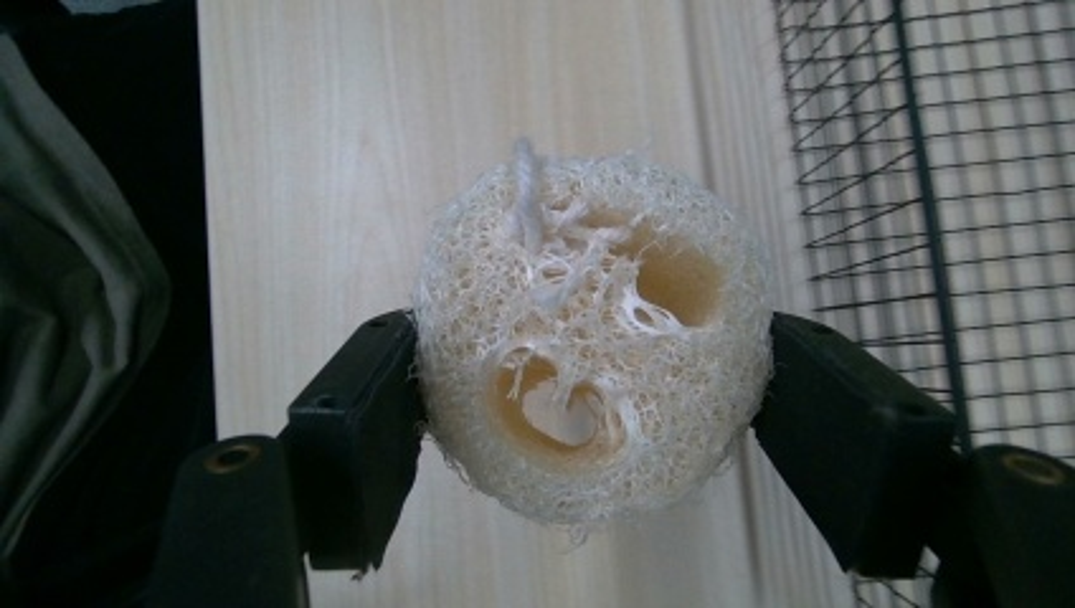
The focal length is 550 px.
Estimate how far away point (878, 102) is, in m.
0.227
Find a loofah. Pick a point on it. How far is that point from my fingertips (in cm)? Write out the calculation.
Where the fingertips would meet: pixel (580, 335), depth ≈ 11.2 cm
Loofah: pixel (592, 297), depth ≈ 8.4 cm
Ahead = object depth - fingertip depth = 8.4 - 11.2 = -2.8 cm
Right of the fingertips ≈ 0.0 cm
Down from the fingertips ≈ -0.7 cm
Distance = √(ahead² + right² + down²) = √((-2.8)² + 0.0² + (-0.7)²) = 2.9 cm
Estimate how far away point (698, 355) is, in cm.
8.4
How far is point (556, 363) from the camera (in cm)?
8.3
